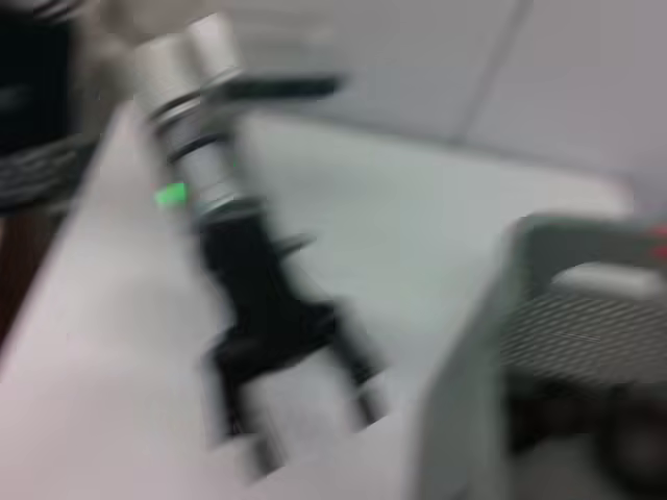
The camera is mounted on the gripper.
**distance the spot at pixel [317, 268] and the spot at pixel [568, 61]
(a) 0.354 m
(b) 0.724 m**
a

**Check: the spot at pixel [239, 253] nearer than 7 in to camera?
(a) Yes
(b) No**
b

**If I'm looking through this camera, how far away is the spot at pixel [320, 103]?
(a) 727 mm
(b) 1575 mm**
a

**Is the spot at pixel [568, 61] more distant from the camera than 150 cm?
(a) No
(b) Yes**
a

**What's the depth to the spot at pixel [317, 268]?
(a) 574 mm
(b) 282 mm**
a

